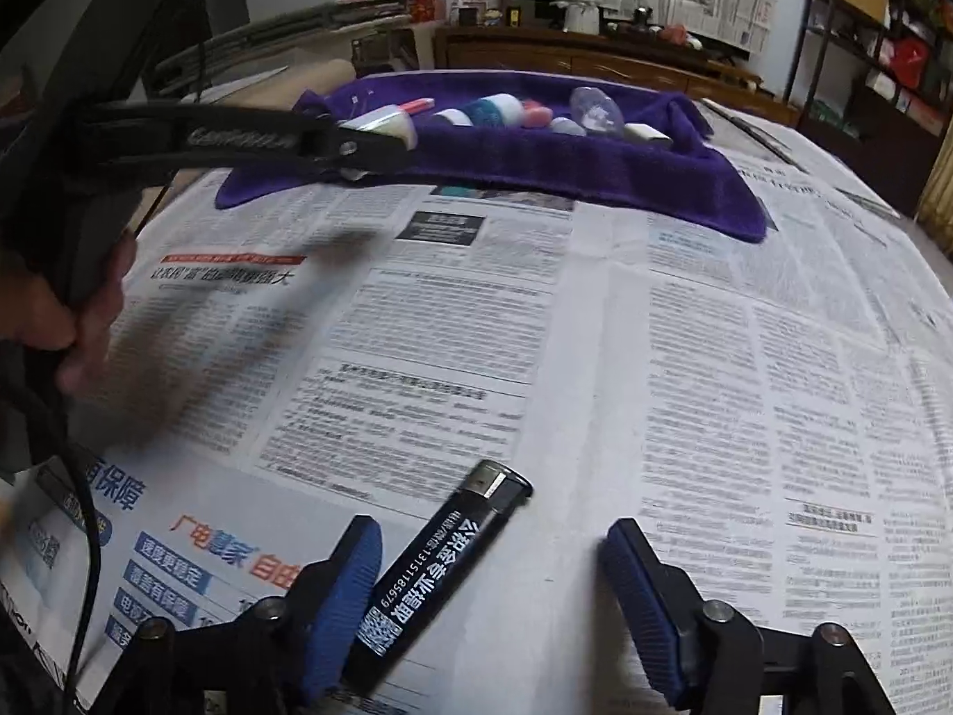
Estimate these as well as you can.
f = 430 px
(1) Teleop here, how wide is the black lighter so I can set the jaws (millimetres)? Roughly is fine. Tell me briefly.
Solution: 18 millimetres or so.
(2) The black lighter is how far from the camera (millimetres)? Roughly is fine. Tell me briefly.
Solution: Roughly 115 millimetres.
